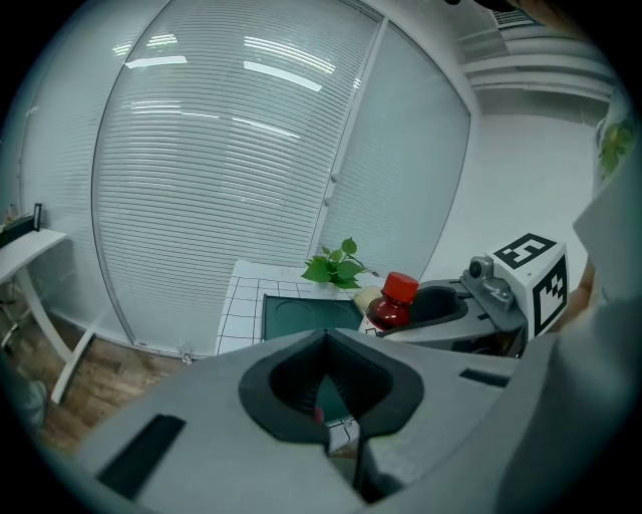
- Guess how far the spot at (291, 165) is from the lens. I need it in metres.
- The z-distance from the camera to the spot at (291, 165) is 0.551 m.
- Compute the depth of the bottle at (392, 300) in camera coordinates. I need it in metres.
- The estimated depth of the bottle at (392, 300) from the camera is 0.129 m.
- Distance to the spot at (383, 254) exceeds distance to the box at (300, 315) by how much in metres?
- Along the optical axis, the spot at (383, 254) is offset behind the box at (300, 315) by 0.603 m.
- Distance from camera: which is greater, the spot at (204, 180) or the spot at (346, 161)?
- From the camera's viewpoint, the farther of the spot at (204, 180) and the spot at (346, 161) is the spot at (346, 161).
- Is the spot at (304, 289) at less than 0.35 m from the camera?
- no
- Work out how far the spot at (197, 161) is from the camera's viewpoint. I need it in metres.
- From where the picture was taken, the spot at (197, 161) is about 0.414 m away.
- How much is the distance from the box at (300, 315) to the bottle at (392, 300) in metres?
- The distance separating the box at (300, 315) and the bottle at (392, 300) is roughly 0.242 m.
